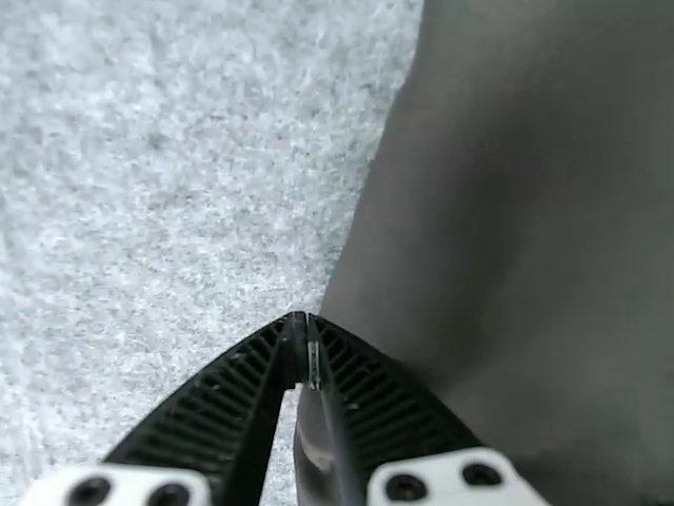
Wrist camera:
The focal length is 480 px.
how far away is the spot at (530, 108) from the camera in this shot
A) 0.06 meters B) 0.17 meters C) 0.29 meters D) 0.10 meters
D) 0.10 meters
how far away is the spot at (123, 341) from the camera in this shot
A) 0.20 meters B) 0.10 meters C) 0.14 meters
C) 0.14 meters
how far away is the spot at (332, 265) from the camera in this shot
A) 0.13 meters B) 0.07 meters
A) 0.13 meters
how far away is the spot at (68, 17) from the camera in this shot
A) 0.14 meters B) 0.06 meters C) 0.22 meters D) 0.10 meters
D) 0.10 meters
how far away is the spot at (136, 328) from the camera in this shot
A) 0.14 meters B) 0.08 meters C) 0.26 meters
A) 0.14 meters
